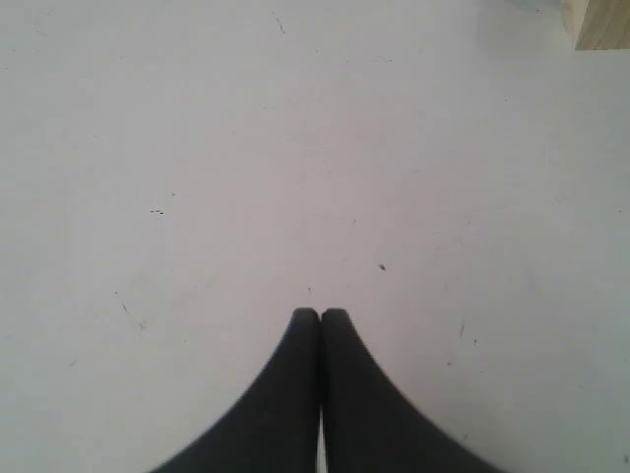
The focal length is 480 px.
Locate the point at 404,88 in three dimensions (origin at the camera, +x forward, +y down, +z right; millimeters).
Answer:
(369, -96, 69)

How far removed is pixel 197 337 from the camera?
0.254m

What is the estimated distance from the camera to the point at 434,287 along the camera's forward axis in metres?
0.256

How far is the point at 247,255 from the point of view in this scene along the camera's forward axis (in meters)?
0.287

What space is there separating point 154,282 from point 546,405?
21.0cm

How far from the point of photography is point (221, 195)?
1.060 feet

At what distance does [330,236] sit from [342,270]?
0.026 meters

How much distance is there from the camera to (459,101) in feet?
1.151

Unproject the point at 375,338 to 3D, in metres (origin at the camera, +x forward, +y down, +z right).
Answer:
(0.240, 0.061, 0.031)

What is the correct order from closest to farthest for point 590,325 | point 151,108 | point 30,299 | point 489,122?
point 590,325, point 30,299, point 489,122, point 151,108

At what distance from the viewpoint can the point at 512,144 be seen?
0.317 meters

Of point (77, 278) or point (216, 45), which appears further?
point (216, 45)

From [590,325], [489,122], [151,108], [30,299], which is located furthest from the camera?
[151,108]

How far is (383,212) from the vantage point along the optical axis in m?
0.295

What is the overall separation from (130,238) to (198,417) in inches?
5.07

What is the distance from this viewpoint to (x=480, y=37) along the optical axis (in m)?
0.392

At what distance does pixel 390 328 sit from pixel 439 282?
0.038 m

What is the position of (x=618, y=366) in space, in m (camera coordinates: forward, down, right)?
(0.216, 0.067, 0.135)

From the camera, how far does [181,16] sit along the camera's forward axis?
18.48 inches

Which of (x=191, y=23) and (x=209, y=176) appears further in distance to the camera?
(x=191, y=23)

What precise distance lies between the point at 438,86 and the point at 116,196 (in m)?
0.246

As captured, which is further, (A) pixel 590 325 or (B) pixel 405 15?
(B) pixel 405 15

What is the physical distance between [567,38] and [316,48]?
196 millimetres
